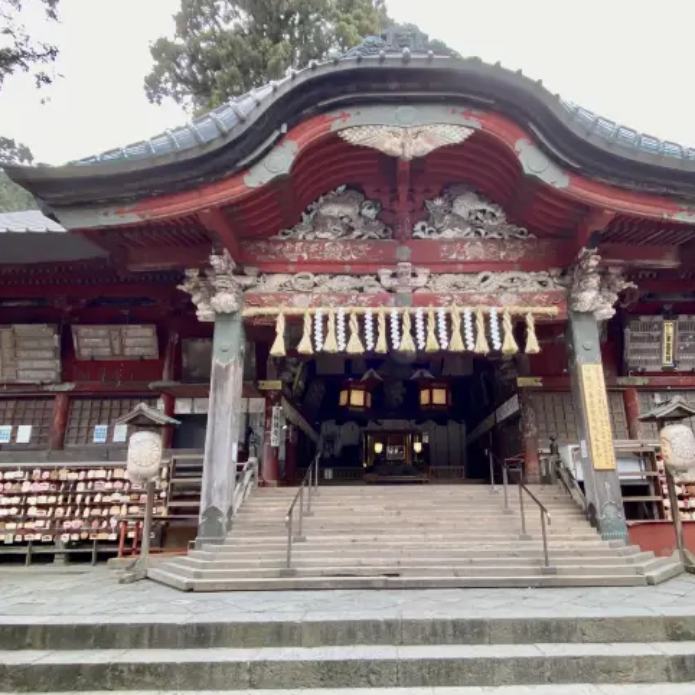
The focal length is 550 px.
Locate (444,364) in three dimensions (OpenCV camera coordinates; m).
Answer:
(2.55, 0.44, 14.02)

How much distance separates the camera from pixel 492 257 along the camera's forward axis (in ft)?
29.3

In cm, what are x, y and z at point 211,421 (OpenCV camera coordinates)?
(-193, 107, 798)

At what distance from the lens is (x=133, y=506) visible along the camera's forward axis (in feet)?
32.9

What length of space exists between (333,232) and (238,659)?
6493 millimetres

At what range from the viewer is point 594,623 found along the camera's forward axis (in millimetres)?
4486

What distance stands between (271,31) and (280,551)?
21006 mm

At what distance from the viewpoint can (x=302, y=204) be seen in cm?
902

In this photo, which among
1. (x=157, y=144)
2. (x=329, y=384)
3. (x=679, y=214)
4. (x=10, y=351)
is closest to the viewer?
(x=679, y=214)

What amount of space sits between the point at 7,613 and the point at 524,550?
18.5ft

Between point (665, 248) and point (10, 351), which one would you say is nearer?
point (665, 248)

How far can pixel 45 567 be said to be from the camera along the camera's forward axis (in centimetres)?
980

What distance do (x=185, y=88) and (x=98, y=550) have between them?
19380 millimetres

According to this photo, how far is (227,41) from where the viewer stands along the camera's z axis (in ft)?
70.2

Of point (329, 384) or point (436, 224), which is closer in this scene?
point (436, 224)

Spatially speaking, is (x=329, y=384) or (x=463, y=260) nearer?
(x=463, y=260)

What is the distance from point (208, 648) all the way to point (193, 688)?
43cm

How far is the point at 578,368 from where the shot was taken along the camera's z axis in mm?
8085

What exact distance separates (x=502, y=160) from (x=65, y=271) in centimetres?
780

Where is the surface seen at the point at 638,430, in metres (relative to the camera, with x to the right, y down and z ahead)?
(5.86, 1.67, 10.53)

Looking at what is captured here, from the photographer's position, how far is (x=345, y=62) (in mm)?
7852

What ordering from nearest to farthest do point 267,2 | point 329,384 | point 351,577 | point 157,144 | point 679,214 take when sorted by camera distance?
point 351,577 → point 679,214 → point 157,144 → point 329,384 → point 267,2

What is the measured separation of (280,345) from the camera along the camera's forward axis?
26.7 ft
